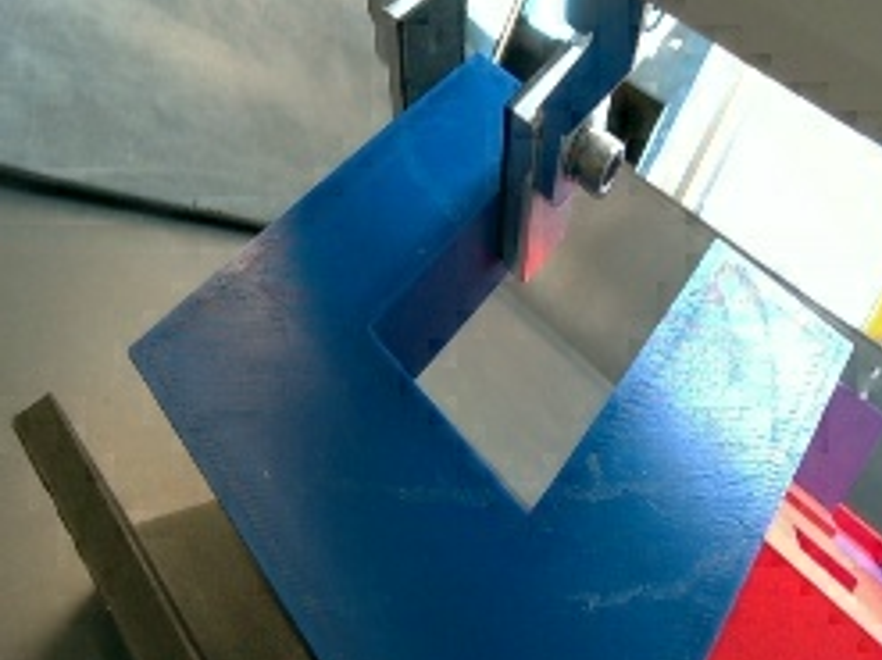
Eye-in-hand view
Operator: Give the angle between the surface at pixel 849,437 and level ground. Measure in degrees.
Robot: 90
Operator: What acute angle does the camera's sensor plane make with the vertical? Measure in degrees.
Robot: 17
